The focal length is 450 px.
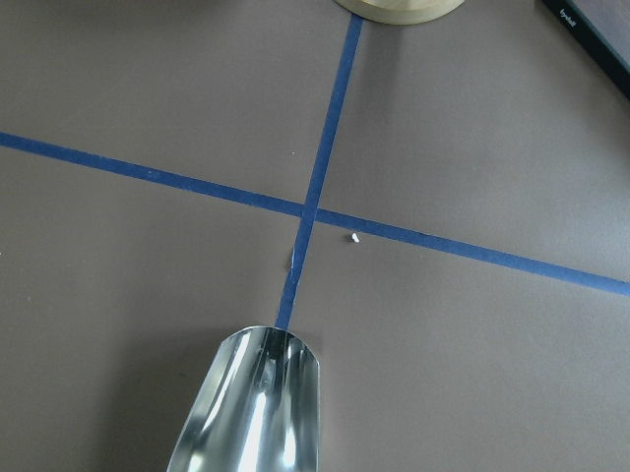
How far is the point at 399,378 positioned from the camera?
1.108 ft

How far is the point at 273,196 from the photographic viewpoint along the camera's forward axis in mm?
343

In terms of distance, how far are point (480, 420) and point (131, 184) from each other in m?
0.314

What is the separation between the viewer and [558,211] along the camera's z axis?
13.73 inches

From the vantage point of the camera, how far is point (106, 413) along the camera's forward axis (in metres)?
0.330

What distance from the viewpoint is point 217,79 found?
0.347m

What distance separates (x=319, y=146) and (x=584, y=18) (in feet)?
0.728

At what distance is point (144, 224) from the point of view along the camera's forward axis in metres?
0.339

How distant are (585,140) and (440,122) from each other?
11.4cm

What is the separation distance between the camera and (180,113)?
0.345 metres

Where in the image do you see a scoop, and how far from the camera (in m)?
[251, 402], 0.314 m

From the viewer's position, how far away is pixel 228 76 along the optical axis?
0.348m

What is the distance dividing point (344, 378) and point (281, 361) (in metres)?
0.049

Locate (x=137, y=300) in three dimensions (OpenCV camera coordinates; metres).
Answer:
(-0.132, 0.049, 0.336)

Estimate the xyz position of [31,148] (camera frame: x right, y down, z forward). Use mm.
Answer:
(-213, -64, 340)
